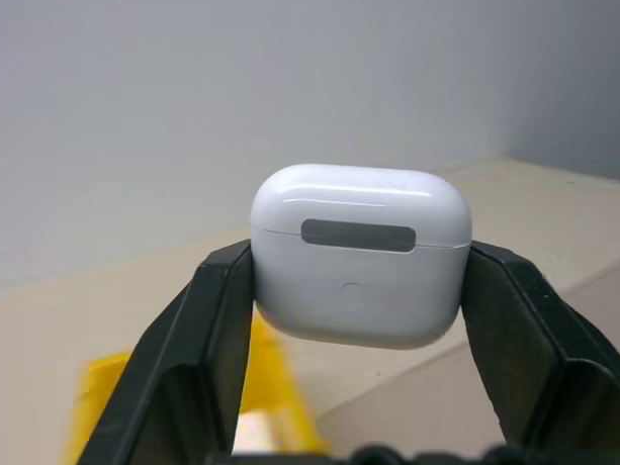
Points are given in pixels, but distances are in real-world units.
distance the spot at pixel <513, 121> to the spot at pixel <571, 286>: 52.3 centimetres
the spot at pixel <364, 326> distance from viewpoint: 9.2 centimetres
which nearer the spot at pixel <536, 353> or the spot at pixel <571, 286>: the spot at pixel <536, 353>
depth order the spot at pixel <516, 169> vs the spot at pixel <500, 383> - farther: the spot at pixel <516, 169>
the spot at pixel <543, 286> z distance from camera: 7.1 centimetres
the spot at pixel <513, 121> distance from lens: 81.0 centimetres
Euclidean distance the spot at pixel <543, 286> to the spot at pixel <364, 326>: 3.8 centimetres
